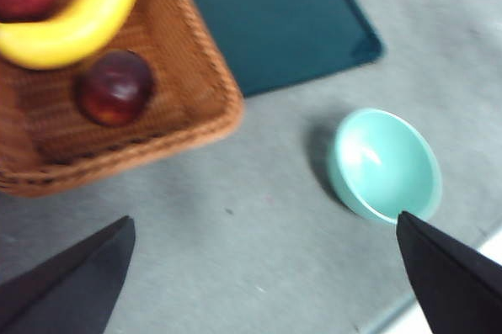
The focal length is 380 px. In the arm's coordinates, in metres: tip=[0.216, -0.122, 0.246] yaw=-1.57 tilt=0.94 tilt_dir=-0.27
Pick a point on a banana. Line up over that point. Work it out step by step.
Banana: at (77, 10)
Where the gripper would land: (174, 305)
Error right in the image ≈ -0.116 m
Error up in the image ≈ 0.218 m
Image right, in the arm's axes = (cos(yaw), sin(yaw)) = (cos(-1.57), sin(-1.57)) = (0.001, -1.000)
Image up, in the arm's axes = (-sin(yaw), cos(yaw)) = (1.000, 0.001)
Move = error right × image right + error up × image up = -0.116 × (0.001, -1.000) + 0.218 × (1.000, 0.001) = (0.218, 0.116) m
Goal = tip + move = (0.216, -0.122) + (0.218, 0.116) = (0.434, -0.006) m
Length of the move = √(0.218² + 0.116²) = 0.247 m
Lined up to begin with (within 0.02 m)? 0.247 ≥ 0.02, so no
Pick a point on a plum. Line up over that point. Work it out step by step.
Plum: at (114, 87)
Where the gripper would land: (174, 305)
Error right in the image ≈ -0.072 m
Error up in the image ≈ 0.143 m
Image right, in the arm's axes = (cos(yaw), sin(yaw)) = (cos(-1.57), sin(-1.57)) = (0.001, -1.000)
Image up, in the arm's axes = (-sin(yaw), cos(yaw)) = (1.000, 0.001)
Move = error right × image right + error up × image up = -0.072 × (0.001, -1.000) + 0.143 × (1.000, 0.001) = (0.143, 0.072) m
Goal = tip + move = (0.216, -0.122) + (0.143, 0.072) = (0.359, -0.050) m
Length of the move = √(0.143² + 0.072²) = 0.160 m
Lined up to begin with (within 0.02 m)? 0.160 ≥ 0.02, so no
